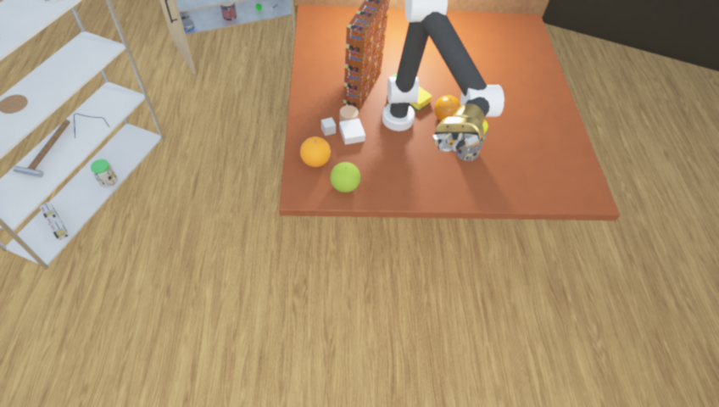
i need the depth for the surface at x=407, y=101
~4.4 feet.
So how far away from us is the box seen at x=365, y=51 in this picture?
~4.2 feet.
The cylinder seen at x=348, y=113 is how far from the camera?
~4.6 feet.
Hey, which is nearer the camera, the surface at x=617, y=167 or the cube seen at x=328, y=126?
The cube seen at x=328, y=126.
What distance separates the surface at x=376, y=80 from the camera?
~5.1 feet.
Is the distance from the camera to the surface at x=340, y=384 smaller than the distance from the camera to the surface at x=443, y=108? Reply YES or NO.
NO.
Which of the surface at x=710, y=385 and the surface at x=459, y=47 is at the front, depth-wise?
The surface at x=459, y=47.
